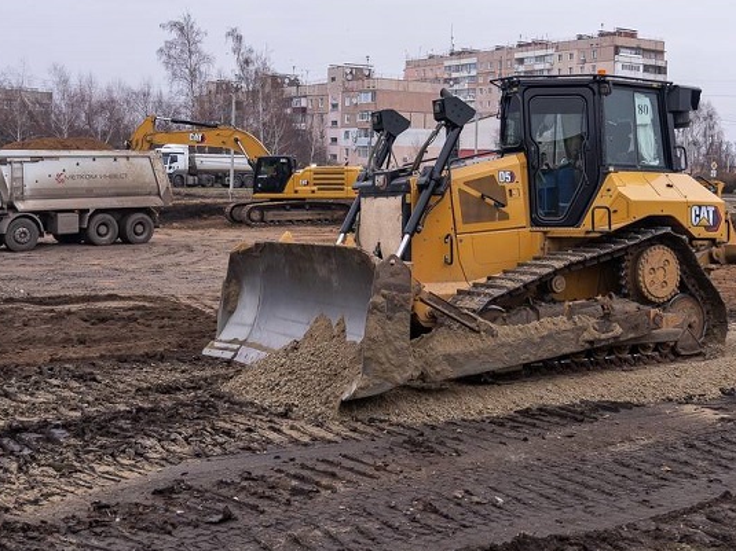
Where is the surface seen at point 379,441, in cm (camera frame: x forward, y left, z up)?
(747, -7, -111)

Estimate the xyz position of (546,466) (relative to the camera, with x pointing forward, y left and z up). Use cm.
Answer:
(695, -110, -118)

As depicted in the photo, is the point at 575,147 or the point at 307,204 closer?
the point at 575,147

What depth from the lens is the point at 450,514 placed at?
596 cm

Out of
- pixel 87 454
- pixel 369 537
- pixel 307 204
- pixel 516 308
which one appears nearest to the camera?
pixel 369 537

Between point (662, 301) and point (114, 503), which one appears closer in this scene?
point (114, 503)

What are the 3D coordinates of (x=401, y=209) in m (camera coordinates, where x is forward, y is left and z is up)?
(9.79, -0.29, 0.58)

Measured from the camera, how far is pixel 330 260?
30.2 feet

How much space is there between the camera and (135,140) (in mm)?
34286

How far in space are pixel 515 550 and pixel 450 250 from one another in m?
4.50

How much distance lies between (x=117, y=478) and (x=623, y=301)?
5.19m

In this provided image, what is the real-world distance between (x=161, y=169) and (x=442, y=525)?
22.8 meters

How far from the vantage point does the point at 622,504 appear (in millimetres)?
6206

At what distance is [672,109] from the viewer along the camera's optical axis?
10695 millimetres

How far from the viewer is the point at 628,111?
10329 millimetres

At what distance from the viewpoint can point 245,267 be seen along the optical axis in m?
10.3

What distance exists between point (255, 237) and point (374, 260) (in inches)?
845

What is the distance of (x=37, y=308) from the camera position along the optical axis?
49.3ft

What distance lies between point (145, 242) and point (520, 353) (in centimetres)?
1955

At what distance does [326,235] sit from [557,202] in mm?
19140

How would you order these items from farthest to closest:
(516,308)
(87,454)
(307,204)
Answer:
(307,204)
(516,308)
(87,454)

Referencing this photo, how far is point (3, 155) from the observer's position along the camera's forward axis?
24466mm
